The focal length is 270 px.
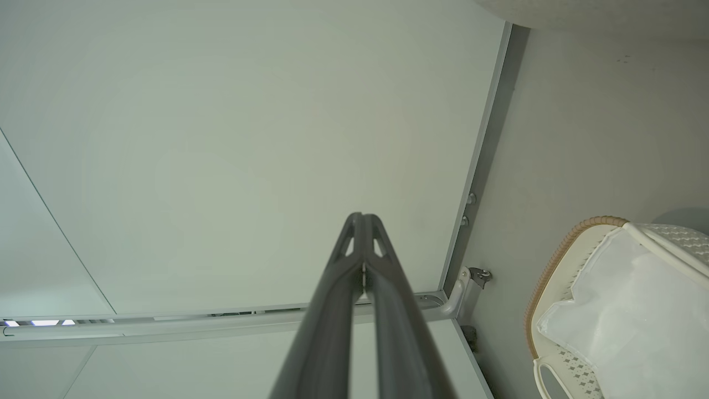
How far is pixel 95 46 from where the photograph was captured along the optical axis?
53.1 cm

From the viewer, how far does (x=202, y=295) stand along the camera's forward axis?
951mm

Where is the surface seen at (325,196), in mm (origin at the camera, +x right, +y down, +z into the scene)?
(-93, -65, 814)

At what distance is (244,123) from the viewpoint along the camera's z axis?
0.67 m

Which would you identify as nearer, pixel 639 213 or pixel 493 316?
pixel 639 213

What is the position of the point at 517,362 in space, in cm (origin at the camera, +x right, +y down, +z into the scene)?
(46.3, 41.8, 75.9)

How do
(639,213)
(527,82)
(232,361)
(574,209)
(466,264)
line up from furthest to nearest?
(466,264), (232,361), (527,82), (574,209), (639,213)

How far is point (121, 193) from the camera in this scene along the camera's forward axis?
0.71 metres

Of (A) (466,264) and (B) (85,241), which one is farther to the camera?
(A) (466,264)

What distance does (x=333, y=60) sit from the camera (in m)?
0.63

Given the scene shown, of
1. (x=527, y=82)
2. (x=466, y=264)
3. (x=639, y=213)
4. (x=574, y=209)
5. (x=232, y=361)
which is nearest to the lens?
(x=639, y=213)

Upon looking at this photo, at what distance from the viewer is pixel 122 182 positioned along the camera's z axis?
0.69 m

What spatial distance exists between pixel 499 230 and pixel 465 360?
43.5cm

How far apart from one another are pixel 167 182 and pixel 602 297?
3.214 feet

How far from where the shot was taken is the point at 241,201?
0.78 metres

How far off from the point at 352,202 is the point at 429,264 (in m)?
0.42

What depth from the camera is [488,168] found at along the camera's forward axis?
2.884 ft

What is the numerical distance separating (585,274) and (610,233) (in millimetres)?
90

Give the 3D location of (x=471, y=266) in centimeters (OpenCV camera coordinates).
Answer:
(43.0, 18.3, 100.6)

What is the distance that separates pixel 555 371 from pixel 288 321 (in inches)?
31.58

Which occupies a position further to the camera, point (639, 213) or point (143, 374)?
point (143, 374)

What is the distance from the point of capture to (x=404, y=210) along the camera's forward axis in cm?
88.3

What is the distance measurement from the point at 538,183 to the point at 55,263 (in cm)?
140.8
